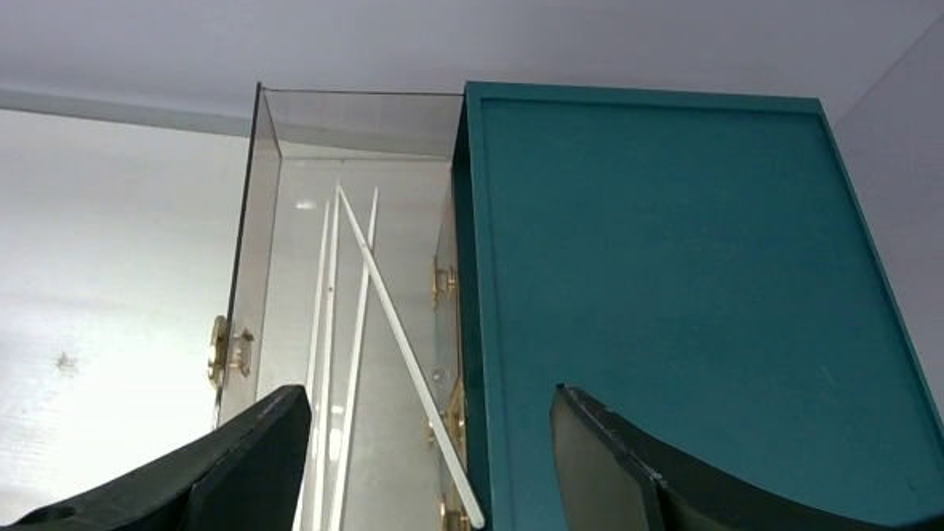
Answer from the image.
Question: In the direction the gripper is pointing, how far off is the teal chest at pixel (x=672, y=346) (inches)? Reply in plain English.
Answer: Roughly 4.5 inches ahead of the tips.

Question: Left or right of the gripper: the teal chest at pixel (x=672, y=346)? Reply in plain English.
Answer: The answer is right.

